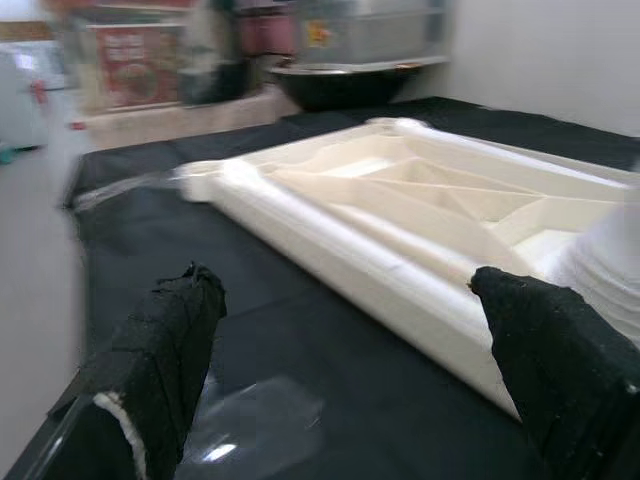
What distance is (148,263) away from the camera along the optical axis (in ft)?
1.253

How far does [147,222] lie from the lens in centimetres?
44.4

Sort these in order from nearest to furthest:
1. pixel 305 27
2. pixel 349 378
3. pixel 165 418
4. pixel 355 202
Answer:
1. pixel 165 418
2. pixel 349 378
3. pixel 355 202
4. pixel 305 27

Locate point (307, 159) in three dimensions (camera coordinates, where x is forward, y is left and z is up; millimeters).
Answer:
(539, 21, 106)

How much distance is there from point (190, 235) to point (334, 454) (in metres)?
0.287

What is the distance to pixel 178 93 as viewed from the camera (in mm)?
990

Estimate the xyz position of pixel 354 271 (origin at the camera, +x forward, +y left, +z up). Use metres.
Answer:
(0.308, -0.024, -0.024)

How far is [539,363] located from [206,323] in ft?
0.225

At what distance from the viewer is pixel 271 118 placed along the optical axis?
1.108 m

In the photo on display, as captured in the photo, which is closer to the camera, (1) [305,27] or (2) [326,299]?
(2) [326,299]

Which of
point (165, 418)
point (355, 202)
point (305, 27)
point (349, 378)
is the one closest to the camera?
point (165, 418)

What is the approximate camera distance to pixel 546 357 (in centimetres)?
7.4

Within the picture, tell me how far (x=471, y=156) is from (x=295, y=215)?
0.851 feet

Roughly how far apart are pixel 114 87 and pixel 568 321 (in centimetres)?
108.8

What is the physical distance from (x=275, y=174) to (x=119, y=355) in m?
0.416

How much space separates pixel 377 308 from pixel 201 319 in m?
0.220

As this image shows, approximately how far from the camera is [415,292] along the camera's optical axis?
270 mm

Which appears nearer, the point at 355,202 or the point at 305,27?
the point at 355,202

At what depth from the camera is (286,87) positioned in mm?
902

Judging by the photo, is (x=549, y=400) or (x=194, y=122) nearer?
(x=549, y=400)

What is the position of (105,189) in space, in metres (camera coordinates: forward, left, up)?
(0.512, 0.277, 0.064)

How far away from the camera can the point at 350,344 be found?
26.9 centimetres

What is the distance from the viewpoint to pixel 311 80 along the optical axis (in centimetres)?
86.0
